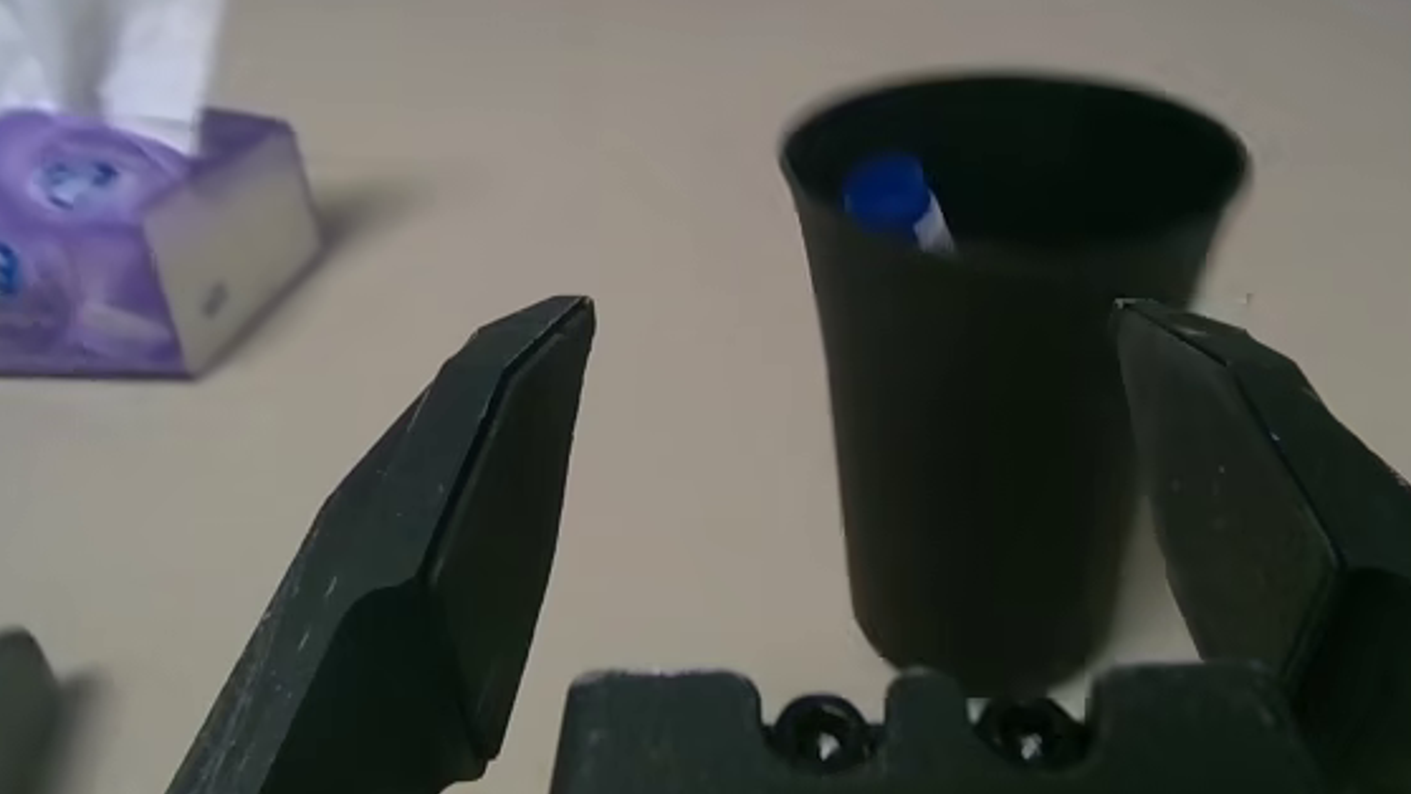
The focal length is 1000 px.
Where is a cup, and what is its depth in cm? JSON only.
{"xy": [1015, 380], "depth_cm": 17.0}
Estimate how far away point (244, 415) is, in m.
0.322
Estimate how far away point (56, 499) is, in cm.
28.9
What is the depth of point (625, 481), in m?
0.284
